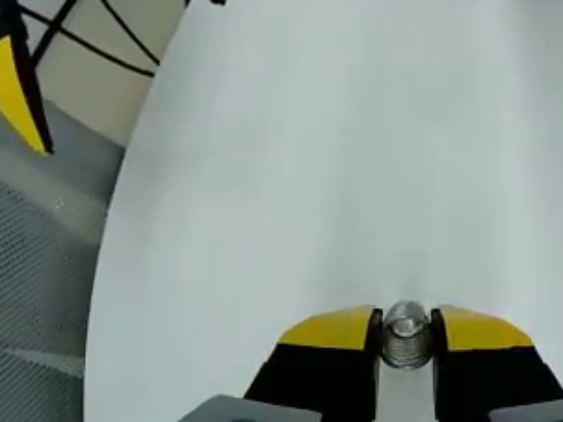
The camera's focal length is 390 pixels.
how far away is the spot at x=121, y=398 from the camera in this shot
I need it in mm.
about 220mm
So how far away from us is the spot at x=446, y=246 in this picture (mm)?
about 192mm
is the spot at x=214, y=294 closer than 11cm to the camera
no
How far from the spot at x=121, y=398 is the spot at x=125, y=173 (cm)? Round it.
about 15cm
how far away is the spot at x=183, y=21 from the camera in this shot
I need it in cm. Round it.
about 31cm
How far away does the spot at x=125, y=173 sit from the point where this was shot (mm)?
about 272mm
